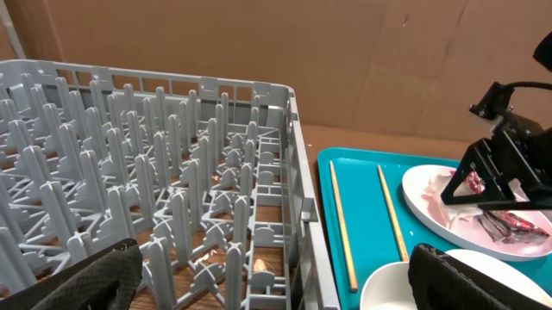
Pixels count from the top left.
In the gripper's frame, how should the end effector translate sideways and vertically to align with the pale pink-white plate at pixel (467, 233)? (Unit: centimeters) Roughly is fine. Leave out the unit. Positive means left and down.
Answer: -24, 17
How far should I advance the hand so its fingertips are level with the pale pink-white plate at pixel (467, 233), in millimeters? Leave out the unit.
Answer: 199
